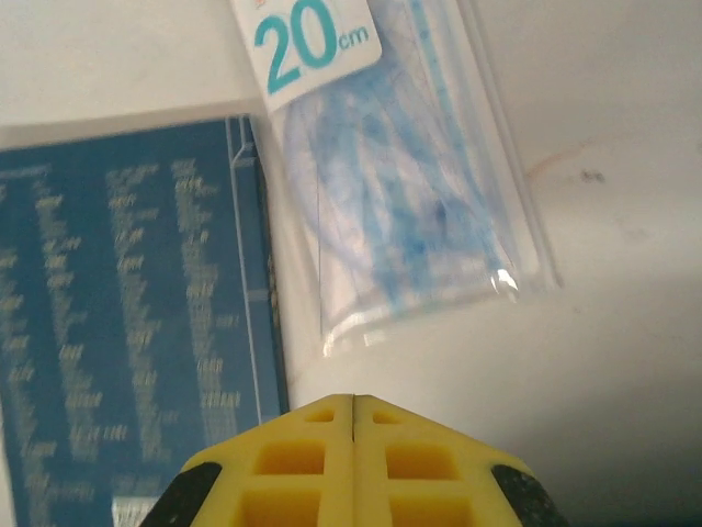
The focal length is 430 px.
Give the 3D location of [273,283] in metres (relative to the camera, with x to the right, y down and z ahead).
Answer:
(-0.028, 0.008, 0.164)

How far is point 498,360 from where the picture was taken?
15.1cm

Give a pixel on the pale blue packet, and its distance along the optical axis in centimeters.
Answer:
(406,210), 15.3 centimeters

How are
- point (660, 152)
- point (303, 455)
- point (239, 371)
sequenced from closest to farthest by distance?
point (303, 455) → point (660, 152) → point (239, 371)

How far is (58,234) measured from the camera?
177 millimetres

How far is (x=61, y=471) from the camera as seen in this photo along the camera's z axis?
0.186 m

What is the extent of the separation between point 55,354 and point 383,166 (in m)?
0.158

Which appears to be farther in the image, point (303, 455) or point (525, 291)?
point (525, 291)

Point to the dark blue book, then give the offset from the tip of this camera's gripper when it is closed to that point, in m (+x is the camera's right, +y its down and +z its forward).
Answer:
(133, 298), offset (-0.088, -0.019, 0.080)

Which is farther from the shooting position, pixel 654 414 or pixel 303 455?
pixel 654 414

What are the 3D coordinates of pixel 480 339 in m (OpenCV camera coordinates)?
(0.047, 0.028, 0.152)

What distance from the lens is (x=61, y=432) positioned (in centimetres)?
18.4

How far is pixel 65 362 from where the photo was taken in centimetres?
18.2

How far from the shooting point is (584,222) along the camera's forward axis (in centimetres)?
14.2

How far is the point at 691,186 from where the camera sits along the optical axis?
0.135 metres

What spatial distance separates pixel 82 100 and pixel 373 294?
0.144m

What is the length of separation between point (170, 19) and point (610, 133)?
0.543 ft

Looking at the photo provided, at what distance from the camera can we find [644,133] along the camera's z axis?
137mm

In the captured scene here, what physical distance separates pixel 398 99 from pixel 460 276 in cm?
6.6
